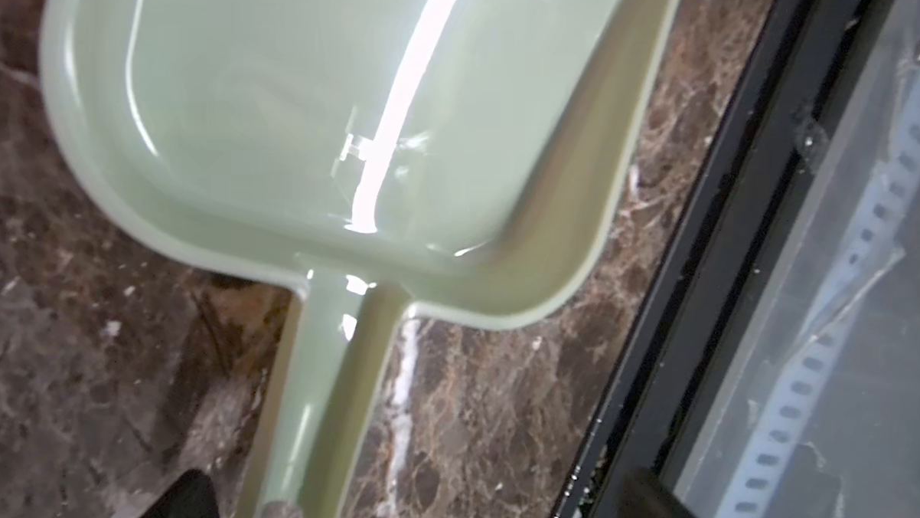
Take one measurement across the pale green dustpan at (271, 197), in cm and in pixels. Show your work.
Physical span ≈ 12.1 cm
Endpoints: (61, 148), (588, 271)
Span in the image = √((588 − 61)² + (271 − 148)²) = 541 px
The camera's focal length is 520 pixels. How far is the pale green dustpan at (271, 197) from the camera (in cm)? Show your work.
Distance = focal length × physical span / span in the image = 520 × 12.1 / 541 = 11.6 cm
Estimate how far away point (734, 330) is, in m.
0.197
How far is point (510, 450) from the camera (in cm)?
16.6
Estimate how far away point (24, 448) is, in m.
0.108
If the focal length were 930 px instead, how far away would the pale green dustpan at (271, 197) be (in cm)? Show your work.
Distance = focal length × physical span / span in the image = 930 × 12.1 / 541 = 20.8 cm
